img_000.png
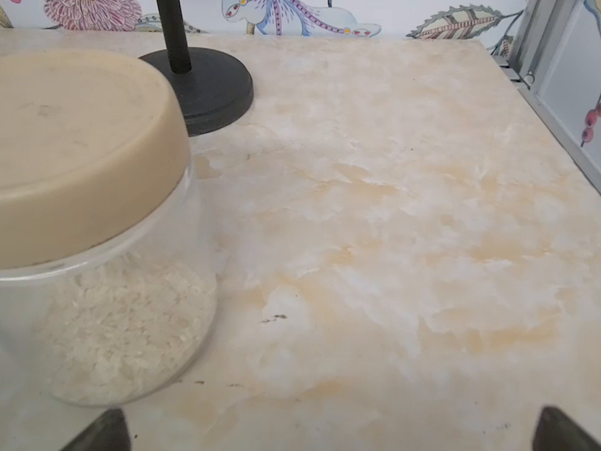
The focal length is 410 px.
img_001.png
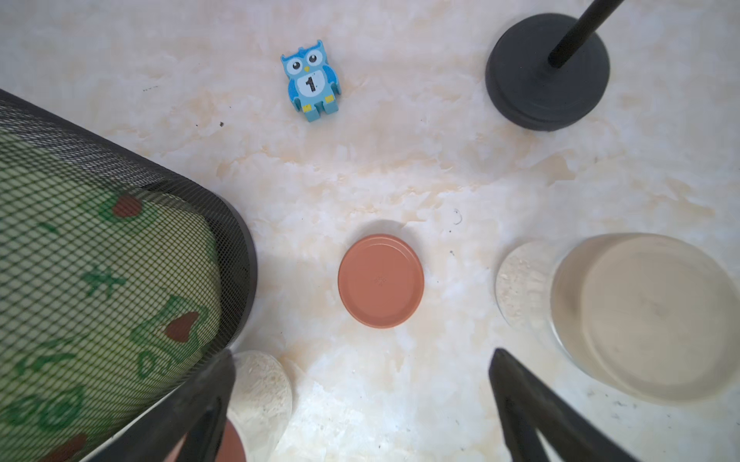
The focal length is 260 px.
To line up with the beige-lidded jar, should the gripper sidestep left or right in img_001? Right.
